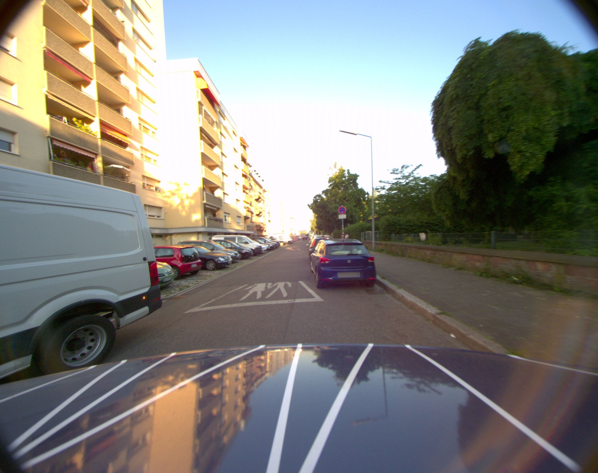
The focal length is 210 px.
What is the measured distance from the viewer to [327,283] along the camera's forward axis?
5.64m

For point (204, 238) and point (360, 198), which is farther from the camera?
point (360, 198)

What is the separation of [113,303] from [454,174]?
25.7 ft

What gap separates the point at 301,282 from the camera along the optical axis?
7.75 metres

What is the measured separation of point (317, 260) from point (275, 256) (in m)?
12.5

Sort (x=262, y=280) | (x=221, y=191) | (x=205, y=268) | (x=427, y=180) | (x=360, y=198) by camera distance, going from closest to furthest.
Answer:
(x=262, y=280)
(x=205, y=268)
(x=427, y=180)
(x=221, y=191)
(x=360, y=198)

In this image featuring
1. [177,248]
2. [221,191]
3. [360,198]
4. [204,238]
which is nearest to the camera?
[177,248]

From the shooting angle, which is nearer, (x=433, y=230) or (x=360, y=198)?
(x=433, y=230)

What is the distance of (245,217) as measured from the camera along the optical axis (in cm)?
3868

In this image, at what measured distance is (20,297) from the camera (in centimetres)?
222

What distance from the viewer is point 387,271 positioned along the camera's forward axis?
8.49 metres

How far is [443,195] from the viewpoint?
22.8ft

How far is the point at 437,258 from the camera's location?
8063 millimetres

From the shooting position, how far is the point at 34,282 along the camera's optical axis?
2.34m

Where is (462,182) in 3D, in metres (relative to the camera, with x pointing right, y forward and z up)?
(4.46, 5.77, 1.54)

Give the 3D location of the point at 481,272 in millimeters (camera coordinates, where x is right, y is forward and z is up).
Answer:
(5194, 6003, -948)

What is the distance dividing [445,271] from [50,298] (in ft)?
30.8

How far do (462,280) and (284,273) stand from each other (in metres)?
6.73

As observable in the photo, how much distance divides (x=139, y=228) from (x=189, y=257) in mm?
6666

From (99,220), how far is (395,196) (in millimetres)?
17852

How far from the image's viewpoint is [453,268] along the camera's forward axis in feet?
23.5

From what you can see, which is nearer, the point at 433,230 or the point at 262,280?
the point at 262,280

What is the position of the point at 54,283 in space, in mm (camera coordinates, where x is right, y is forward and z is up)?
(-2908, 2483, -527)
